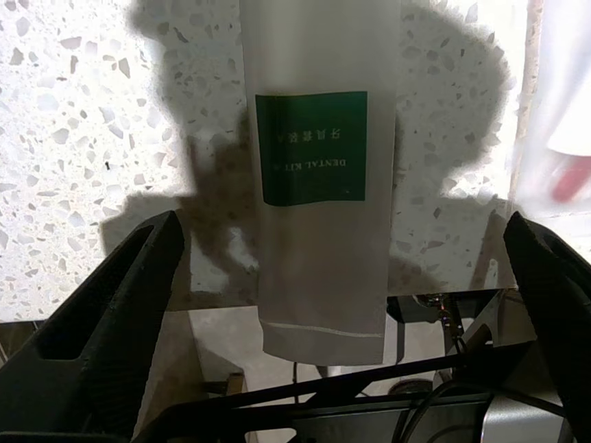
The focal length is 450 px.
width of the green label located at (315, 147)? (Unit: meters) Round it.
Best guess: 0.03 m.
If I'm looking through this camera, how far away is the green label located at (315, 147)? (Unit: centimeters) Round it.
Looks like 11 cm.
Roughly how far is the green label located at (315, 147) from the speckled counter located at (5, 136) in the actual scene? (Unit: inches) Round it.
My estimate is 3 in.
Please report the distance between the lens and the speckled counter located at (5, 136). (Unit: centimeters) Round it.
12 cm or so.
